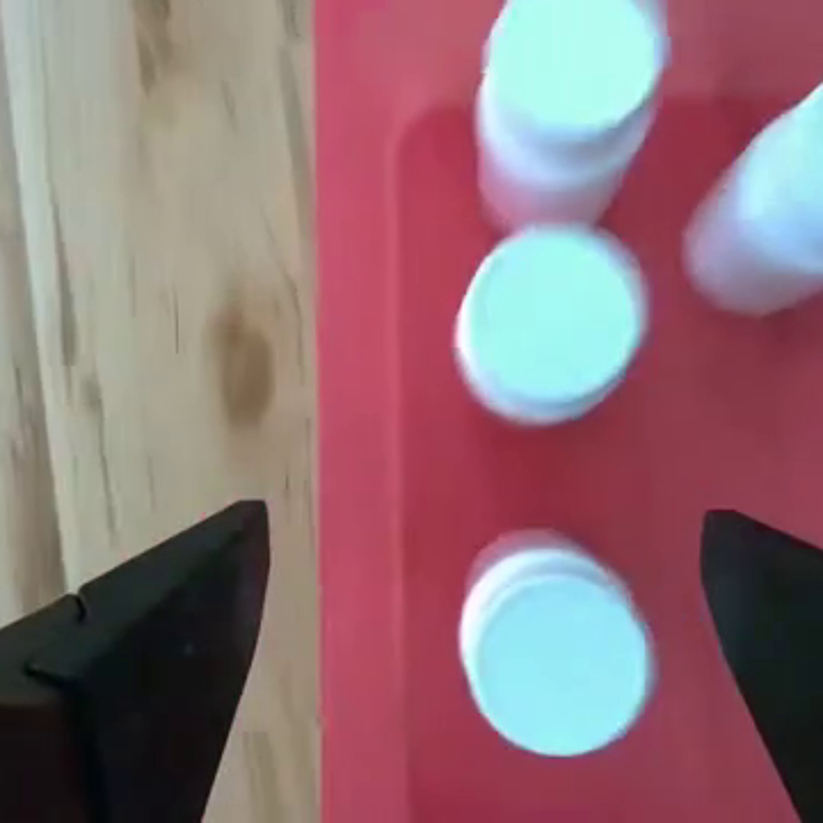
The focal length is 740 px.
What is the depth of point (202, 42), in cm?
23.3
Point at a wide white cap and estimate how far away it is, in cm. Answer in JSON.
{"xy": [574, 49], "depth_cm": 14.9}
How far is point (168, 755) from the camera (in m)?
0.074
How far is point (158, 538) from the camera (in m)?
0.224
